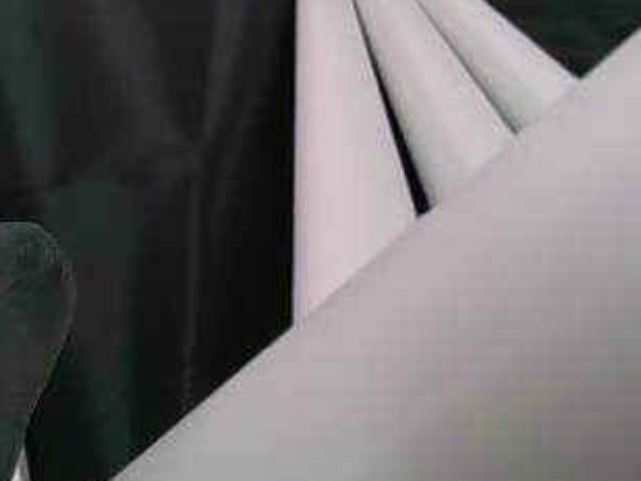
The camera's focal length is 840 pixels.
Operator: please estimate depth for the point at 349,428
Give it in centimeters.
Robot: about 7.5 cm
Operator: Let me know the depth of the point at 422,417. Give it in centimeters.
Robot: about 7.4 cm
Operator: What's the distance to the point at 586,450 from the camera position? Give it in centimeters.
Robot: about 6.9 cm
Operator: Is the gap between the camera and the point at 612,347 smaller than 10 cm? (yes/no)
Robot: yes
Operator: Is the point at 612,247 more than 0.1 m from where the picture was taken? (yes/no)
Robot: no
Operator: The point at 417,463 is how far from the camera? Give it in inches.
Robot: about 2.8 in
